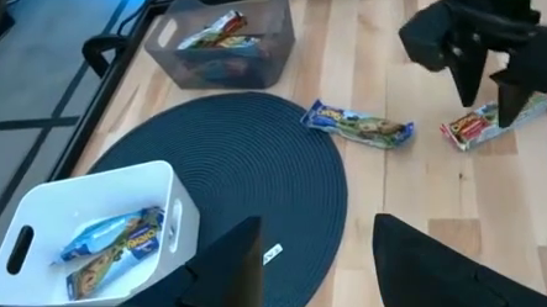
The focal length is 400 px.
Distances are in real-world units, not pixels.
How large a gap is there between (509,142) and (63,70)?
2.65m

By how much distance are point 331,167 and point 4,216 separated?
191.9 centimetres

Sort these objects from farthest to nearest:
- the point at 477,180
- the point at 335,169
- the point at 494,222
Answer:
the point at 335,169
the point at 477,180
the point at 494,222

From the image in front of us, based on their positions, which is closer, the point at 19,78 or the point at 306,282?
the point at 306,282

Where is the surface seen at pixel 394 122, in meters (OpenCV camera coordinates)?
(0.139, -0.035, 0.456)

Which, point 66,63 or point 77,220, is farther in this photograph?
point 66,63

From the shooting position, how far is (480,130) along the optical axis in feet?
1.36

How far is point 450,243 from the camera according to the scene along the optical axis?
37.0cm

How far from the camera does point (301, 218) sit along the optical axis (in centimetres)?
43.2

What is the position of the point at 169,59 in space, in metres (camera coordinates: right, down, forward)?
(-0.151, -0.137, 0.591)

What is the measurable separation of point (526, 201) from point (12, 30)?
365.5 centimetres

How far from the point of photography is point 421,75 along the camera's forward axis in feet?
1.66

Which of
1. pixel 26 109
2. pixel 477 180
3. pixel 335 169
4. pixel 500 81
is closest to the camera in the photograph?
pixel 500 81

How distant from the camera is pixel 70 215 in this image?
48.4cm

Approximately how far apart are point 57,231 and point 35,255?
1.44 inches

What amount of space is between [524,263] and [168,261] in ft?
1.05

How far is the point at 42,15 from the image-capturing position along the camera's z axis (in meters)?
3.11

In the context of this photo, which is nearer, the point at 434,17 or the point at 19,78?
the point at 434,17

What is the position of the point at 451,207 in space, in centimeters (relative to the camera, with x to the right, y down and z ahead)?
(17.7, 5.4, 39.1)

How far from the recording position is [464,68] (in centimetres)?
40.6

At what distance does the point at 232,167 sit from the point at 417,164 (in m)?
0.22

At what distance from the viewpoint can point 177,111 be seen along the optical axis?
1.989 feet

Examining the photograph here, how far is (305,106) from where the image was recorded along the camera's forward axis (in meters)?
0.53
